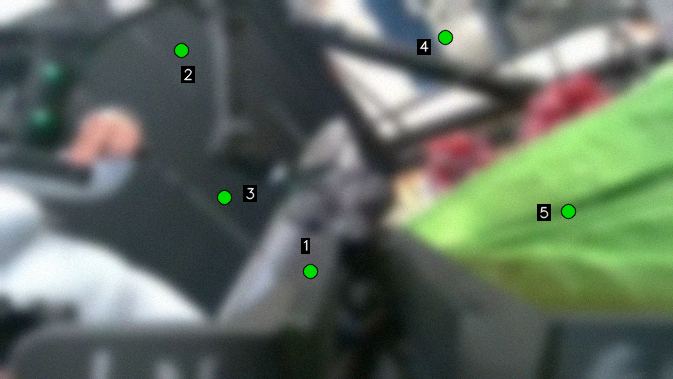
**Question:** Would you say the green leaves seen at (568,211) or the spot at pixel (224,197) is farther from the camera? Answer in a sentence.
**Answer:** The spot at pixel (224,197) lies farther out.

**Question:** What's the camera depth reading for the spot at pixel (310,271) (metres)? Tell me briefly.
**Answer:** 0.08 m or so.

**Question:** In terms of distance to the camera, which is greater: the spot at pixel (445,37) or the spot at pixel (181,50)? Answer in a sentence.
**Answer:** The spot at pixel (445,37) is farther.

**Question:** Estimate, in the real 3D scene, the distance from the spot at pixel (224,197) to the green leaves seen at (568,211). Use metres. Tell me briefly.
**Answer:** ~2.24 m

